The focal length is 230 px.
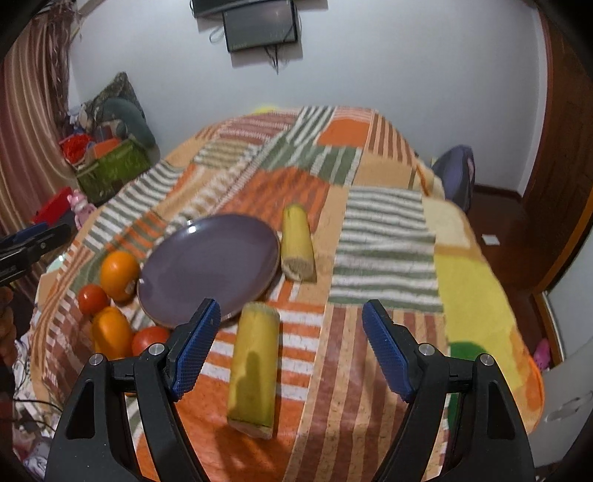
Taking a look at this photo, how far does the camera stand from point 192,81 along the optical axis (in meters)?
1.08

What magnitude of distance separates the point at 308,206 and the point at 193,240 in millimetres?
179

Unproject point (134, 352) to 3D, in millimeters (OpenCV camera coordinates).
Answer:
(-146, 100, 162)

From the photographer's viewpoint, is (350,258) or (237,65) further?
(237,65)

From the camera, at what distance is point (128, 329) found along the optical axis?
0.598ft

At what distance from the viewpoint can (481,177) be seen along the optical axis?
124.5 centimetres

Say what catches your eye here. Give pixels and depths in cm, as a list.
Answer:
- blanket [386,252]: 25.6 cm
- backpack [456,174]: 102.6 cm
- purple plate [208,263]: 27.9 cm

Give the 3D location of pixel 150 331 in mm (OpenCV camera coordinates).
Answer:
(-132, 81, 177)

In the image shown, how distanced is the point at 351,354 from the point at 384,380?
0.132 feet

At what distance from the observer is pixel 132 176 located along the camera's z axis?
51.60 inches

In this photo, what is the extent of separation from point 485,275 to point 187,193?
545mm

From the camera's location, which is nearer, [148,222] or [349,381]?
[349,381]

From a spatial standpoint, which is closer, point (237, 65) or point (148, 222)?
point (148, 222)

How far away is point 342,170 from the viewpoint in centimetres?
43.9

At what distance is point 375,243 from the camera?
272 millimetres

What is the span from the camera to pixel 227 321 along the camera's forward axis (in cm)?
21.5

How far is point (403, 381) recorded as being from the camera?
6.1cm

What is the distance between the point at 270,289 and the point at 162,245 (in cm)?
18.6
